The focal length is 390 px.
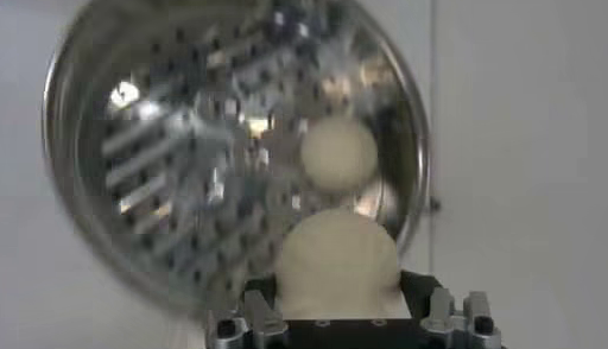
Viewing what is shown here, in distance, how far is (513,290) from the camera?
0.455m

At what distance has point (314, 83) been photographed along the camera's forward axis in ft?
1.322

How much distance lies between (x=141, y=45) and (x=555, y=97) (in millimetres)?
454

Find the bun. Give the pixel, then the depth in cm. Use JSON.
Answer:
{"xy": [340, 153], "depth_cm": 36.0}

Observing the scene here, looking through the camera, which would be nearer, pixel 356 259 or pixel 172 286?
pixel 356 259

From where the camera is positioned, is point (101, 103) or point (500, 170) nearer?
point (101, 103)

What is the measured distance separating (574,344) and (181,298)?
0.396 meters

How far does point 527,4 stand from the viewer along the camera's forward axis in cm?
51.2

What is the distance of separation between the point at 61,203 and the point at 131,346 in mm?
259

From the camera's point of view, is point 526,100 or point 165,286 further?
point 526,100

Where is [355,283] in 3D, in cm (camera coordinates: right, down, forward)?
(2.8, 5.9, 21.0)

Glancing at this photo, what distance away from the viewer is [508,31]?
535 mm

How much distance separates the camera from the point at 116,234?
313 mm

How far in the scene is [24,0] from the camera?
0.470m

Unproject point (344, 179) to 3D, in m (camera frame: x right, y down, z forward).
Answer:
(0.039, 0.005, 0.366)

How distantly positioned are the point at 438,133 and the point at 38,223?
559 mm

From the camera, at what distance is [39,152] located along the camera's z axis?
0.443 meters

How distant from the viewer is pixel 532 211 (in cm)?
45.7
